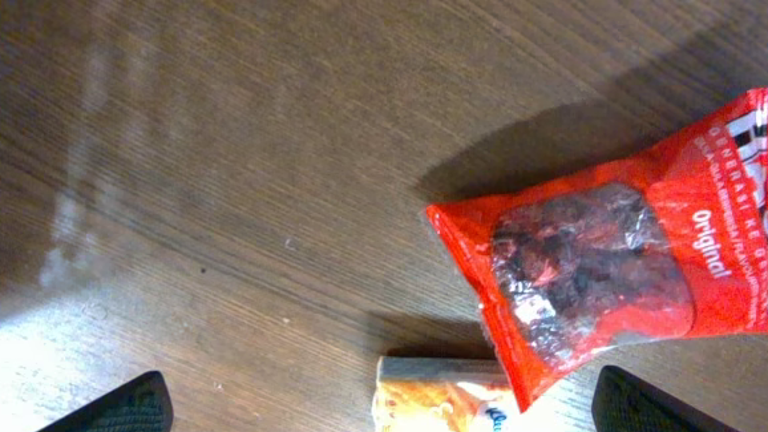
(1) remaining end effector advance to the packet at x=642, y=251?
Solution: 9.2 centimeters
(2) To center the gripper on the packet at x=642, y=251, go left or right?
Solution: Right
